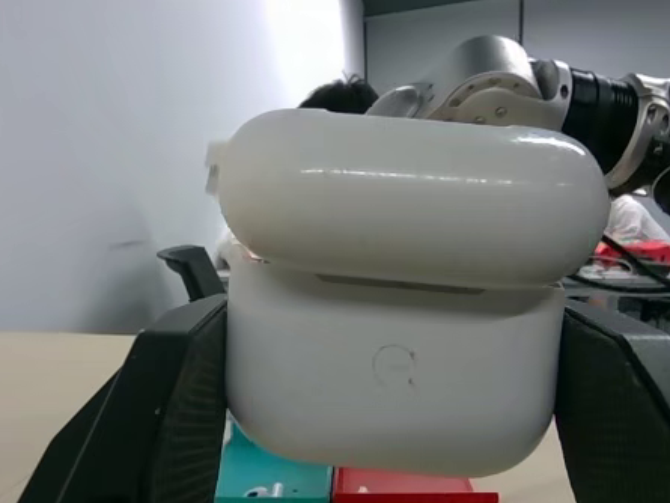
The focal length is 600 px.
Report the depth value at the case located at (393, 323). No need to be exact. 8cm
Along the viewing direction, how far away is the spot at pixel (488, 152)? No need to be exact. 8cm
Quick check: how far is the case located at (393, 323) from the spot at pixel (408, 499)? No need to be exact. 18cm
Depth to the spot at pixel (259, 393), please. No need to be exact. 9cm
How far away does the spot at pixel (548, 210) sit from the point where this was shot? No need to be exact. 7cm
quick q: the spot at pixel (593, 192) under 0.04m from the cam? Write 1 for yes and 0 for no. 0
